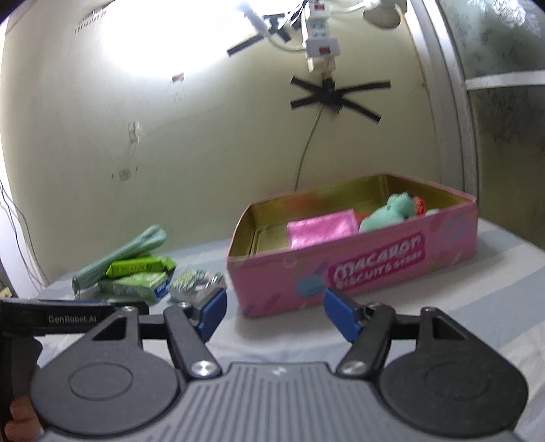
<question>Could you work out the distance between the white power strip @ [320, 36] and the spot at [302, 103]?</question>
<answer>About 15.2 cm.</answer>
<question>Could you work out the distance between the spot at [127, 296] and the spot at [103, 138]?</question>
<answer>About 39.7 cm.</answer>
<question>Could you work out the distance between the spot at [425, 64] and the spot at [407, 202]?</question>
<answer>About 40.5 cm.</answer>
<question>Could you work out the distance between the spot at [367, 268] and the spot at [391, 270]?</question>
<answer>About 2.9 cm.</answer>
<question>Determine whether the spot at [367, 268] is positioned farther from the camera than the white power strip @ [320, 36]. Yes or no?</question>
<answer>No.</answer>
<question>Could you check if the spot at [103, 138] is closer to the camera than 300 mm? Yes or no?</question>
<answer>No.</answer>
